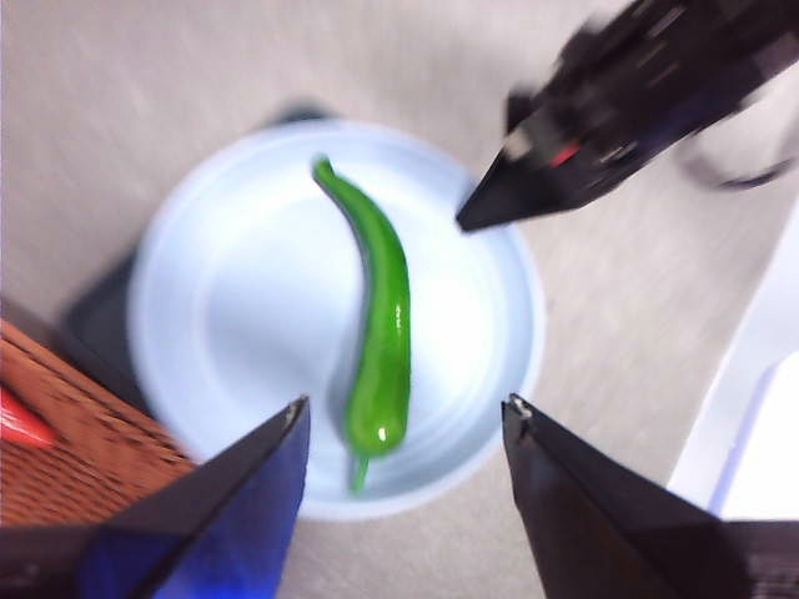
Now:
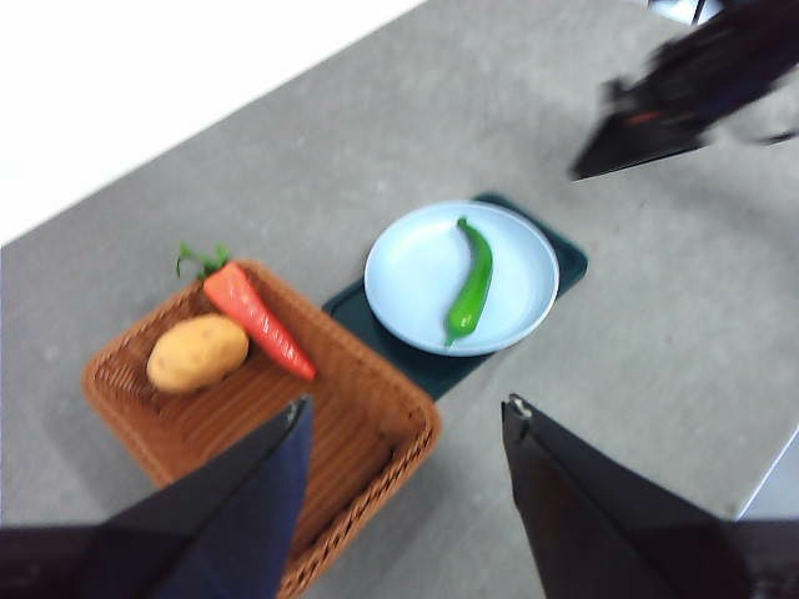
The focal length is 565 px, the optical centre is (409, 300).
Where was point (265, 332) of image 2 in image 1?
out of view
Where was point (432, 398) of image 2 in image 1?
hidden
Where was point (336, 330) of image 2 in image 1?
[65, 376]
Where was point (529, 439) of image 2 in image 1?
on the gripper
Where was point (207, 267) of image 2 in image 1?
out of view
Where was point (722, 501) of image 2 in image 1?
hidden
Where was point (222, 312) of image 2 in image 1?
out of view
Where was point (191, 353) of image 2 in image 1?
out of view
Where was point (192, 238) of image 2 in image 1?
out of view
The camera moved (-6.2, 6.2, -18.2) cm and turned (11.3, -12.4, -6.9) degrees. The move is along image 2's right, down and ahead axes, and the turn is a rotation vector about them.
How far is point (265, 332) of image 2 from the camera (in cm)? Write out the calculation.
Match in image 1: out of view, so can't triangulate
Depth by eye ≈ 54.0 cm
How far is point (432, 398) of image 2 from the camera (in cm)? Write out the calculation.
Match in image 1: hidden, so can't triangulate
Depth by eye ≈ 53.6 cm
